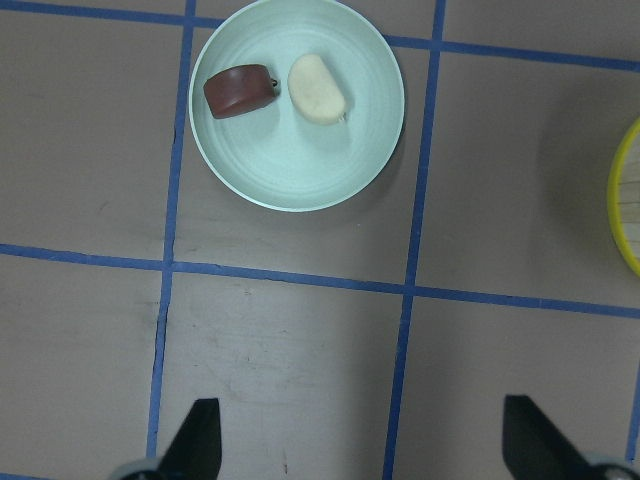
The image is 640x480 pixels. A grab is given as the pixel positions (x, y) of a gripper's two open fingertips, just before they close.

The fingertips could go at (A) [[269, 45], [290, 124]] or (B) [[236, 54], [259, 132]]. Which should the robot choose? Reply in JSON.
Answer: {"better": "B", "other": "blocked"}

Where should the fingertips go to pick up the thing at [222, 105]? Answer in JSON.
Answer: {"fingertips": [[226, 138], [255, 54]]}

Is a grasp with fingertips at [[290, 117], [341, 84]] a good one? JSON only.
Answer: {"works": true}

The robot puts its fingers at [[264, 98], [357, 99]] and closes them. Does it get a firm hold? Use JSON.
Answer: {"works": false, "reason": "blocked"}

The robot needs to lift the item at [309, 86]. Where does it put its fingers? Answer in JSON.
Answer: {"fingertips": [[286, 116], [343, 81]]}

